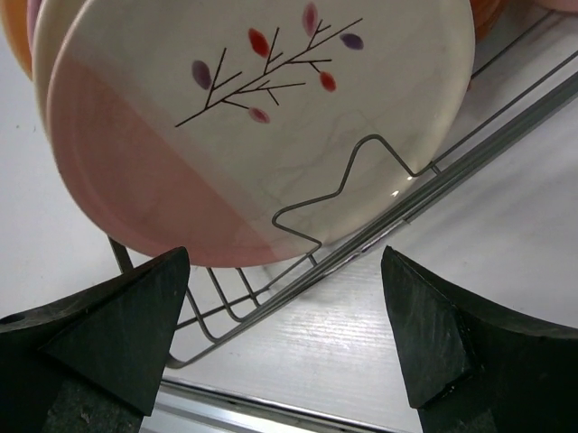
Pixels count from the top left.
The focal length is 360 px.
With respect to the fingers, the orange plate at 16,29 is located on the left.
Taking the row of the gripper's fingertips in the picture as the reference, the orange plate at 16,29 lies above it.
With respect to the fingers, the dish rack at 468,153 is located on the right.
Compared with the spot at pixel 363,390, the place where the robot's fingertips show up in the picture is higher.
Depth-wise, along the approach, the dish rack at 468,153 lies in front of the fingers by 5.8 centimetres.
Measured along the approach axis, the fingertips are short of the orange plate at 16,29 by 10.3 centimetres.
